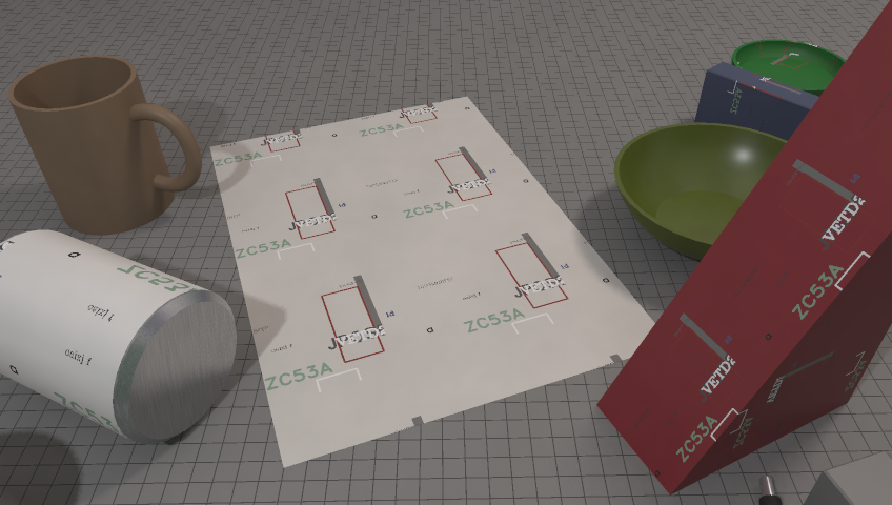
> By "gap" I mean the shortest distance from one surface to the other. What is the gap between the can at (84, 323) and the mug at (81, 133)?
around 68 millimetres
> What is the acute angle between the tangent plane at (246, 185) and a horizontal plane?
around 0°
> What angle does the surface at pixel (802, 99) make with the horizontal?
around 2°
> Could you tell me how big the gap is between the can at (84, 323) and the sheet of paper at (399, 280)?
around 18 millimetres
